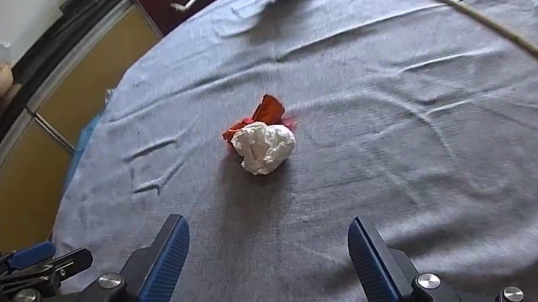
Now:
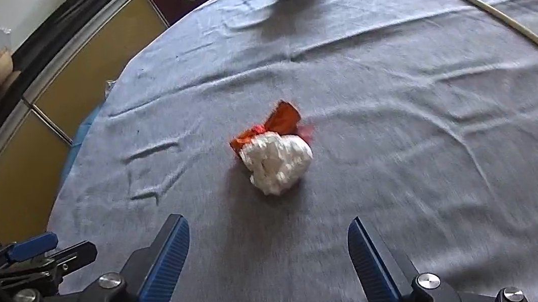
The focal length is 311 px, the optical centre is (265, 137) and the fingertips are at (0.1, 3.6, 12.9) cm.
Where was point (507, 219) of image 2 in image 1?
[473, 184]
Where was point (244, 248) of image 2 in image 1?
[237, 225]
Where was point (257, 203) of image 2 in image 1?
[248, 185]
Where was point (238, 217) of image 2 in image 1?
[231, 200]
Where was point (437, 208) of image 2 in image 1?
[407, 178]
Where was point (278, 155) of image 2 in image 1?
[264, 140]
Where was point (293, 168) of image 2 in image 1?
[278, 150]
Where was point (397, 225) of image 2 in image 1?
[371, 194]
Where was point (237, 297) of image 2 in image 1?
[232, 269]
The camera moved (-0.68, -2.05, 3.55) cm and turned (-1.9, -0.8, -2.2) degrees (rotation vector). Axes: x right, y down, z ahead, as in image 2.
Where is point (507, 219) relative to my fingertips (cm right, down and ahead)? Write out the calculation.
In image 1: (473, 184)
Lens distortion: too large to triangulate
Depth by eye ≈ 16.0 cm
Right of the camera ≈ 16.7 cm
Down from the camera ≈ 5.6 cm
Offset = (right, down, depth) − fingertips = (16.7, 5.6, 16.0) − (0.1, 3.6, 12.9) = (16.6, 2.0, 3.1) cm
Between the fingers? no
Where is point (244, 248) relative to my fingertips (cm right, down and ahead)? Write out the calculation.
In image 1: (237, 225)
Lens distortion: too large to triangulate
Depth by eye ≈ 24.0 cm
Right of the camera ≈ -1.7 cm
Down from the camera ≈ 9.0 cm
Offset = (right, down, depth) − fingertips = (-1.7, 9.0, 24.0) − (0.1, 3.6, 12.9) = (-1.8, 5.4, 11.1) cm
Between the fingers? no
